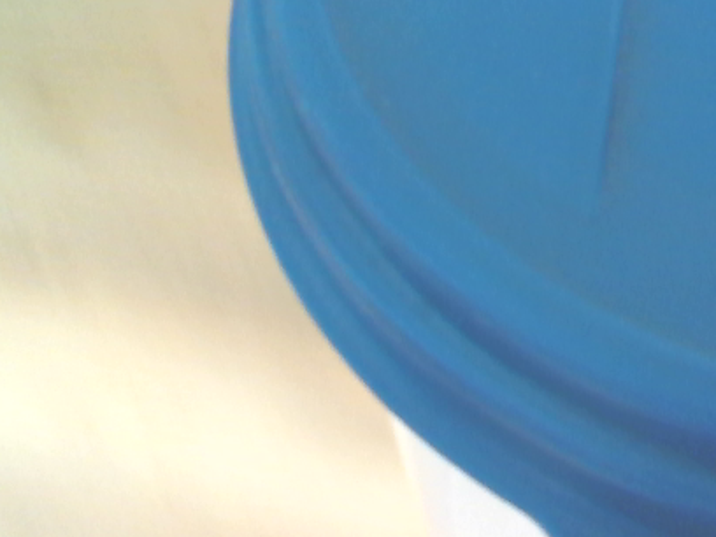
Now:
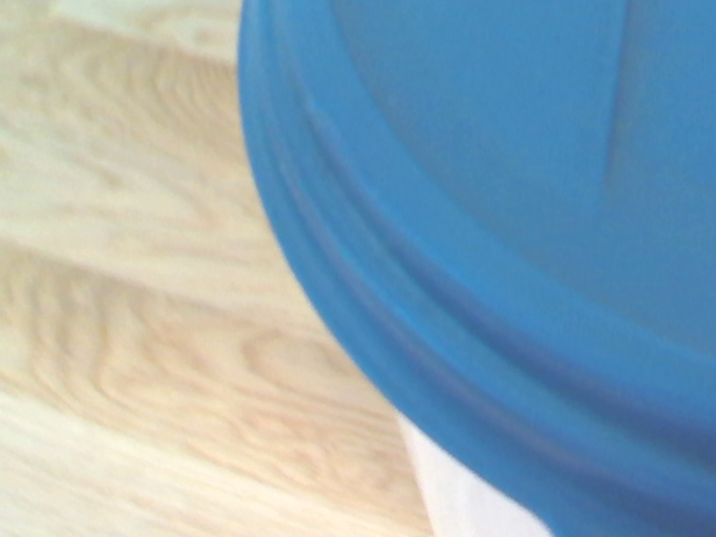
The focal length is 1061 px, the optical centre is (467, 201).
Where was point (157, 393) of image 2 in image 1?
out of view
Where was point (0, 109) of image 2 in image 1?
out of view
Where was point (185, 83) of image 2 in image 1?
out of view
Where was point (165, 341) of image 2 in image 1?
out of view
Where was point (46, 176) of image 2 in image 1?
out of view
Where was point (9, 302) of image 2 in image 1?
out of view
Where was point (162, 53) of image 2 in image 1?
out of view
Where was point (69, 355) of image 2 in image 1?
out of view
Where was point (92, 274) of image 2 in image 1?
out of view
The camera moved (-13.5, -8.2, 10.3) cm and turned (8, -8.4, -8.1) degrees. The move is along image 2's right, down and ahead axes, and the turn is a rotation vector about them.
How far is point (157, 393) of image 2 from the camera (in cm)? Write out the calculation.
Same point in image 1: out of view, so can't triangulate
Estimated depth ≈ 33.5 cm
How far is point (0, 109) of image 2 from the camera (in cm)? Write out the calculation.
Same point in image 1: out of view, so can't triangulate
Estimated depth ≈ 39.3 cm
